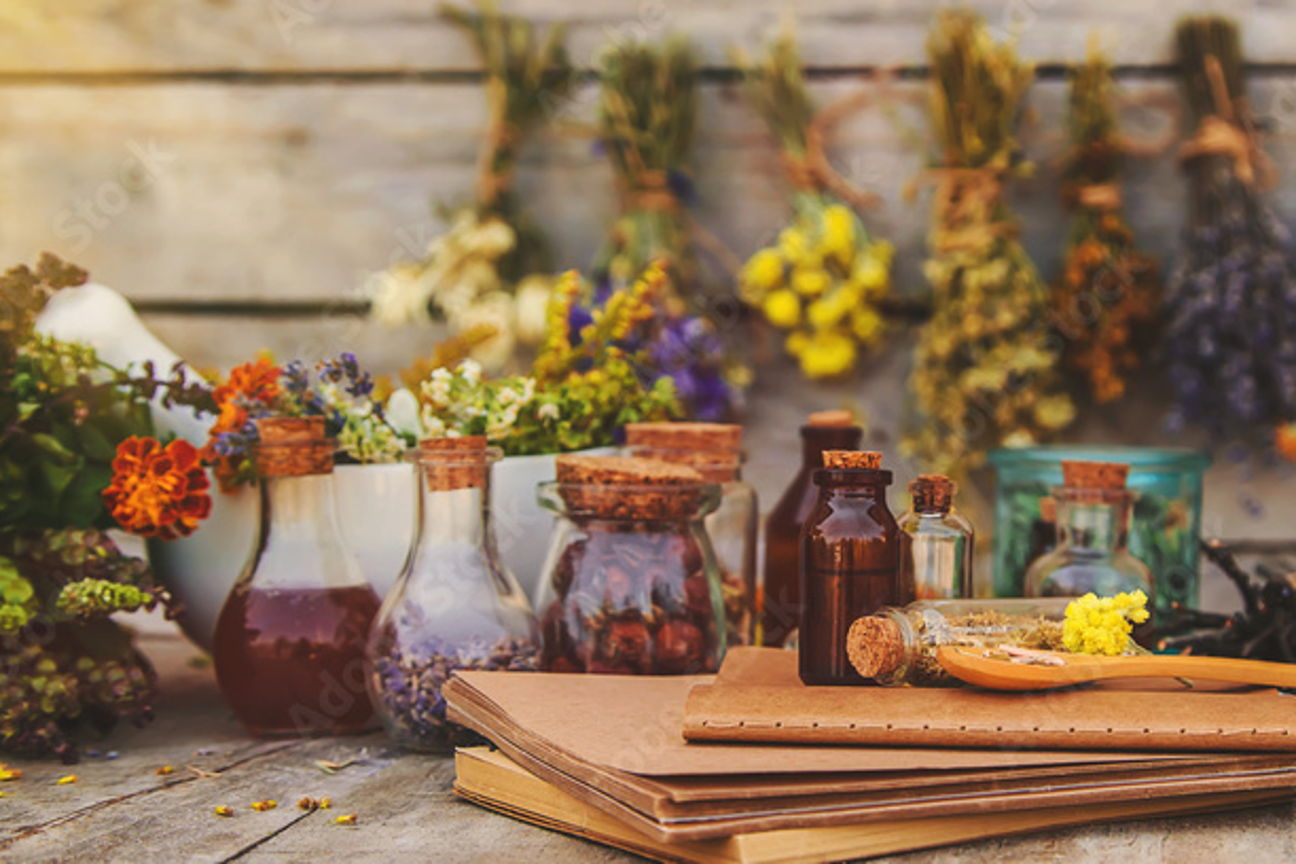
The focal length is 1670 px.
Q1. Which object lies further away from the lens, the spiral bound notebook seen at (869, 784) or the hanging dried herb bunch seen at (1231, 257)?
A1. the hanging dried herb bunch

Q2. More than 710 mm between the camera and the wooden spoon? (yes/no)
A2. no

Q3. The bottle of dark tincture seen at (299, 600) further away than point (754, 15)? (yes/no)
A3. no

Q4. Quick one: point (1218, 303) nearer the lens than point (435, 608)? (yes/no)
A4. no

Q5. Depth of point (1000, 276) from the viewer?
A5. approximately 801 mm

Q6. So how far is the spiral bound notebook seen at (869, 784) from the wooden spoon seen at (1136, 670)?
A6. approximately 86 mm

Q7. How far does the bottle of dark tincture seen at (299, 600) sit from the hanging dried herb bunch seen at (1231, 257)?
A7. approximately 459 mm

